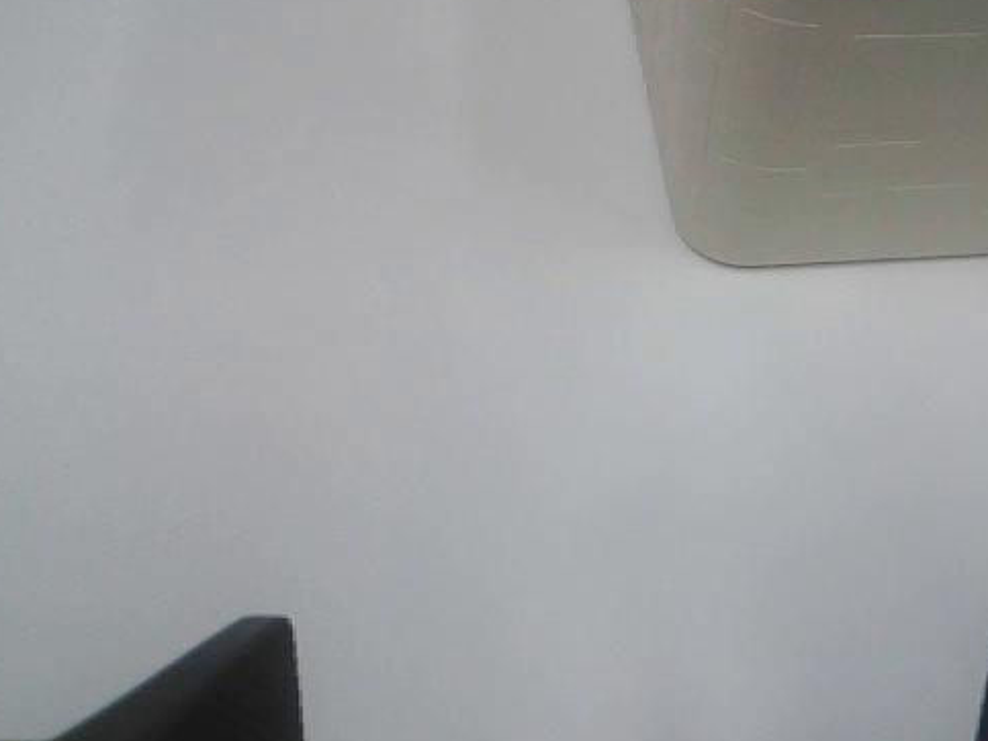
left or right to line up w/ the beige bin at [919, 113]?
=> The answer is right.
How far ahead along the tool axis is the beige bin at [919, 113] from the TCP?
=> It's 279 mm.
